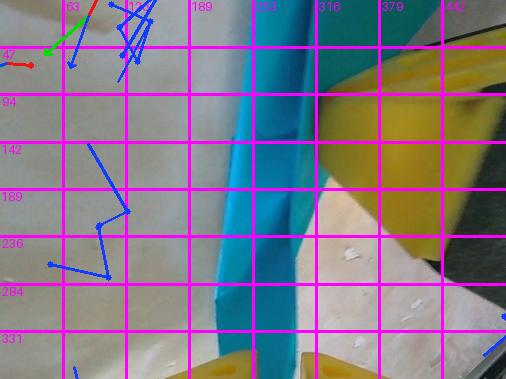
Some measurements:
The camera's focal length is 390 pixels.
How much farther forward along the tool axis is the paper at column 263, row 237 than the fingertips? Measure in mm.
23
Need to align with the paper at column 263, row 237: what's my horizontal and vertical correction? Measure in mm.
5 left, 25 up
